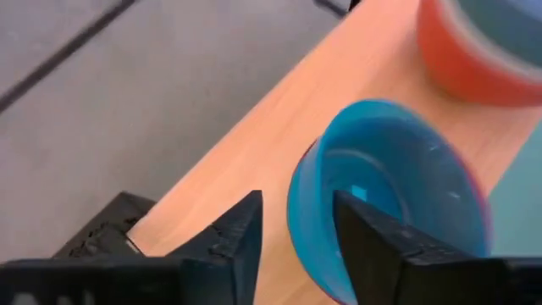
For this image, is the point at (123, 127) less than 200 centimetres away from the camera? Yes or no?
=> Yes
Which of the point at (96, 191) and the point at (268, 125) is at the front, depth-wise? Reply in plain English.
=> The point at (268, 125) is nearer the lens.
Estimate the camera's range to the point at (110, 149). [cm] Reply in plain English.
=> Roughly 124.3 centimetres from the viewpoint.
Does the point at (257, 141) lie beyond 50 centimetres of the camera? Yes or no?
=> No
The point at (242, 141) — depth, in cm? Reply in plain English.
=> Somewhere near 23.6 centimetres.
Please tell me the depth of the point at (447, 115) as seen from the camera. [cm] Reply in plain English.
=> Approximately 24.5 centimetres.
